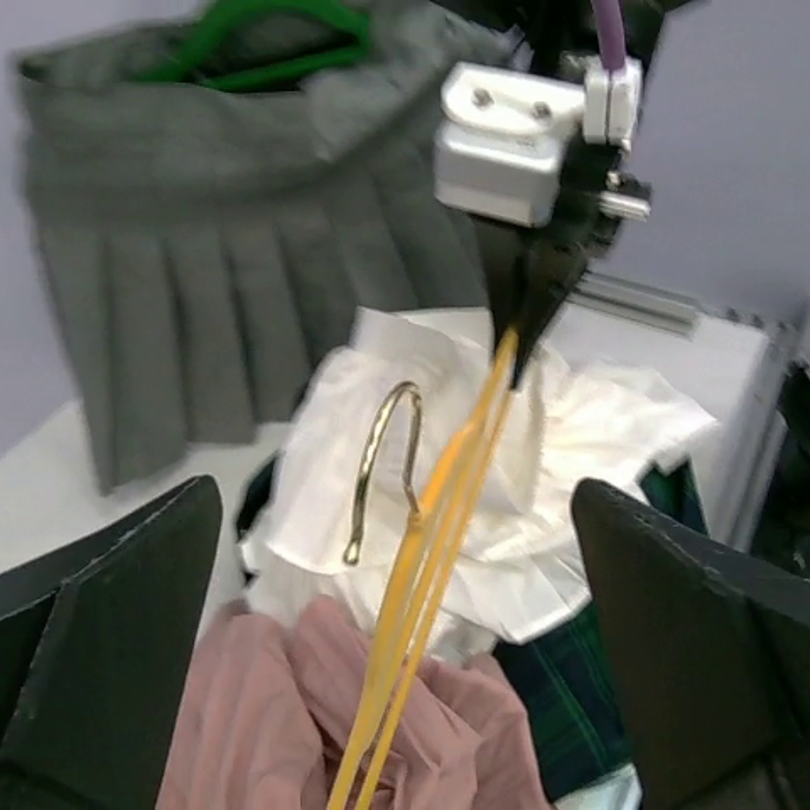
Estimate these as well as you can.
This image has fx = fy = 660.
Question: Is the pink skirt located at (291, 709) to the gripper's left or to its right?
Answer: left

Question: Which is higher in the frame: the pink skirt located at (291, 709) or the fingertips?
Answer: the fingertips

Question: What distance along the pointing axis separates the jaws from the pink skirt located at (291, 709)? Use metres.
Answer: 0.034 meters

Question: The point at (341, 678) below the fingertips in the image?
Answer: yes

